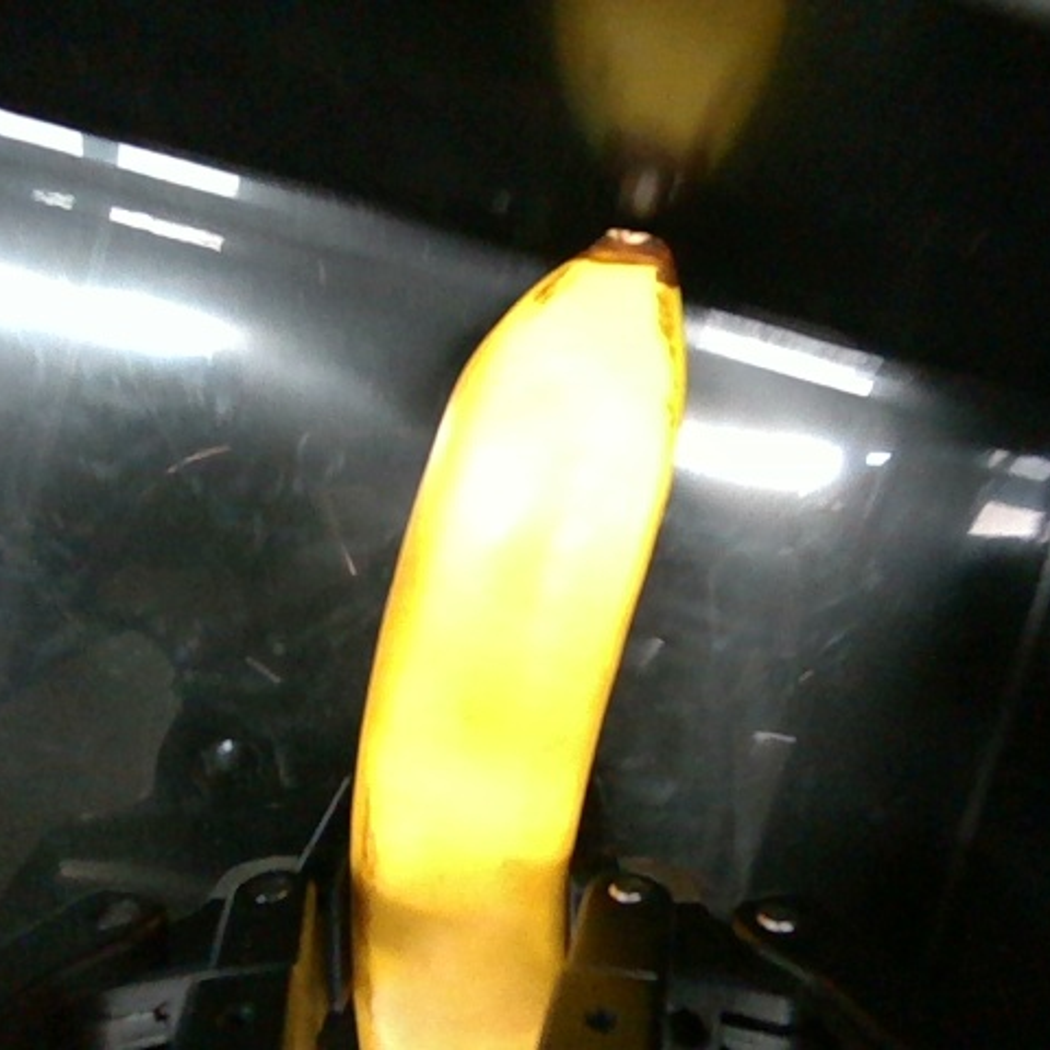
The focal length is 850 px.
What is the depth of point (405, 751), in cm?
11.3
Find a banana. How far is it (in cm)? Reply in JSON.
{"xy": [547, 475], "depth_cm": 11.0}
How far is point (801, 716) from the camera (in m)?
0.168
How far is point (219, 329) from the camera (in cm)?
15.8
